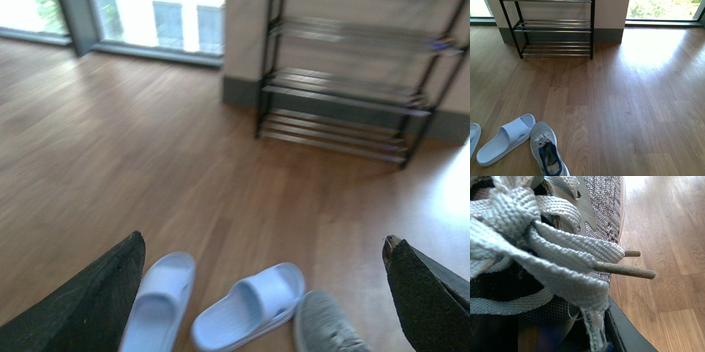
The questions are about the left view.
For this photo, is the grey sneaker at <327, 331> or the surface at <409, 222> closer to the camera?

The grey sneaker at <327, 331>.

Report the depth value at the surface at <409, 259>. (in millimeters)

About 85mm.

How far into the scene is the surface at <275, 75>, counting from the camera? (in millimeters)

About 1036mm.

Between the surface at <275, 75> and the grey sneaker at <327, 331>, how far is it? (in millimeters)

About 831mm.

Which of the surface at <52, 279> and the surface at <167, 198> is at the greater distance from the camera?

The surface at <167, 198>.

If I drew a straight line from the surface at <167, 198> to the surface at <162, 199>, how long would it be? (in millimeters)

About 14mm.

Estimate how far from the lens the surface at <393, 176> is. (in millimeters)

About 864mm.

How far is the surface at <162, 199> from where the picture was taken? (in millimeters)

About 789mm.

